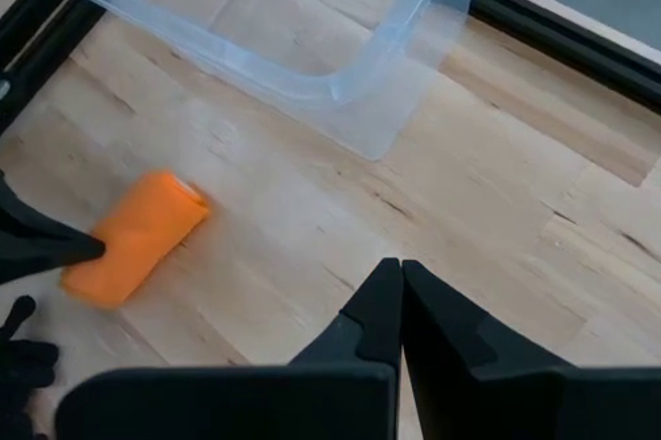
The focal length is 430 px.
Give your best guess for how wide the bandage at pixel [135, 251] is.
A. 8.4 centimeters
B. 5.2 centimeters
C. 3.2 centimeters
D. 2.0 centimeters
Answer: B. 5.2 centimeters
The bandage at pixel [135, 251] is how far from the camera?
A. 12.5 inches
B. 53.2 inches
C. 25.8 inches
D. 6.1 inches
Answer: A. 12.5 inches
